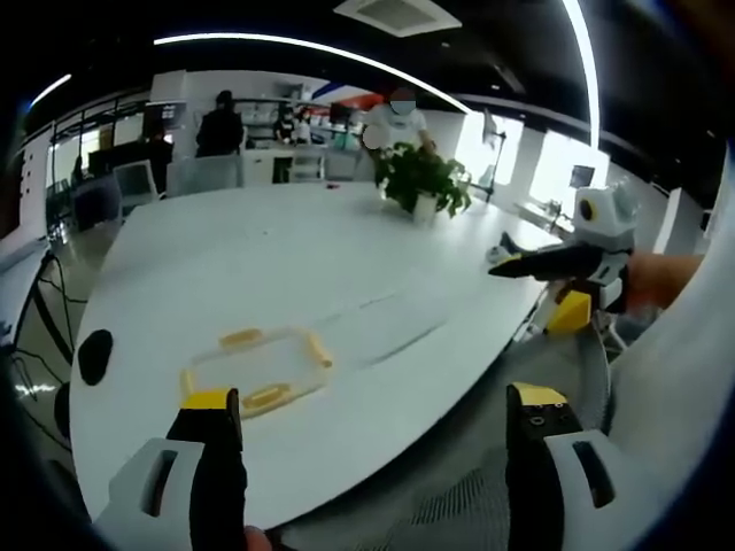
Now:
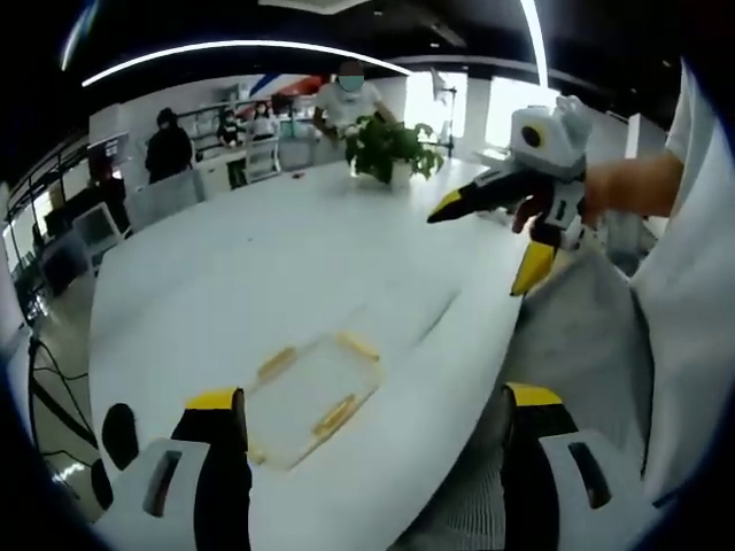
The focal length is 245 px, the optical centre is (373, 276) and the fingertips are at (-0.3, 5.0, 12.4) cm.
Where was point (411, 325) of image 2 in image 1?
[378, 344]
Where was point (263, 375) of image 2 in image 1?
[225, 346]
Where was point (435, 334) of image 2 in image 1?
[396, 358]
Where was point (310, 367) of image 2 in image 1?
[268, 352]
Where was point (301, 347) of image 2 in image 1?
[268, 332]
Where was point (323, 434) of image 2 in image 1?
[251, 409]
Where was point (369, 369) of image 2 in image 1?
[316, 371]
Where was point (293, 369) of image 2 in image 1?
[255, 350]
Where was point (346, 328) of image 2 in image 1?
[313, 329]
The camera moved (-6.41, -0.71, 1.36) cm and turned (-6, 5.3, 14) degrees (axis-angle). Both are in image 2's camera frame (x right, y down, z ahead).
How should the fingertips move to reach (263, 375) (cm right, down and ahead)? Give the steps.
In image 1: (225, 346)
Lens distortion: too large to triangulate
Depth by eye ≈ 26.6 cm
Right of the camera ≈ -13.8 cm
Down from the camera ≈ 12.5 cm
From the fingertips = (right, down, depth) − fingertips = (-13.8, 12.5, 26.6) − (-0.3, 5.0, 12.4) = (-13.5, 7.5, 14.2) cm
Between the fingers? no
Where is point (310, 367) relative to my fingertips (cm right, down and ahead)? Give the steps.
In image 1: (268, 352)
Lens distortion: too large to triangulate
Depth by eye ≈ 28.4 cm
Right of the camera ≈ -7.9 cm
Down from the camera ≈ 11.4 cm
From the fingertips = (right, down, depth) − fingertips = (-7.9, 11.4, 28.4) − (-0.3, 5.0, 12.4) = (-7.6, 6.4, 16.0) cm
Between the fingers? no
